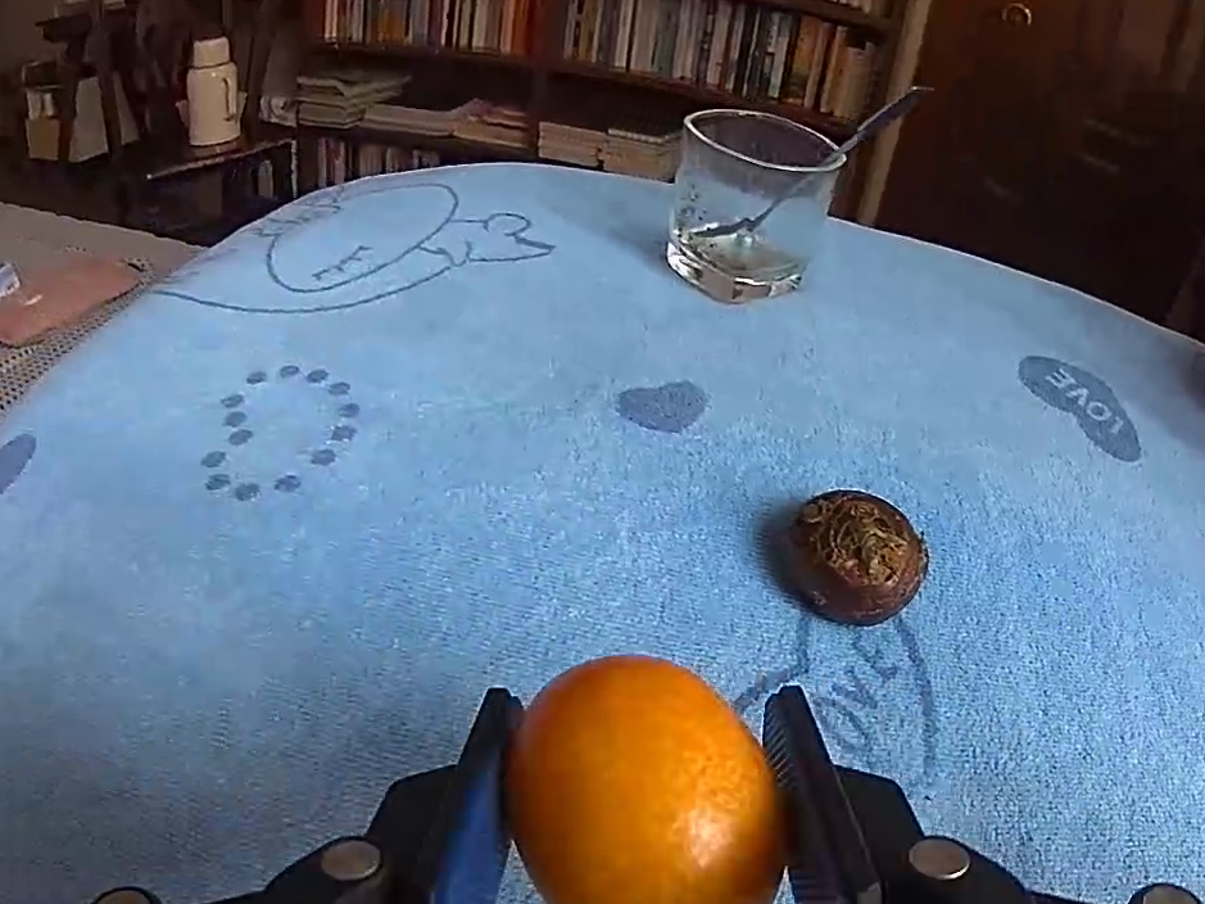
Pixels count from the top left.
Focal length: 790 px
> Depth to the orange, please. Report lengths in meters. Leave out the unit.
0.088
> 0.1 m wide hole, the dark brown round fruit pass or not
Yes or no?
yes
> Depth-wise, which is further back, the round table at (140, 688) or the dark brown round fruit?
dark brown round fruit
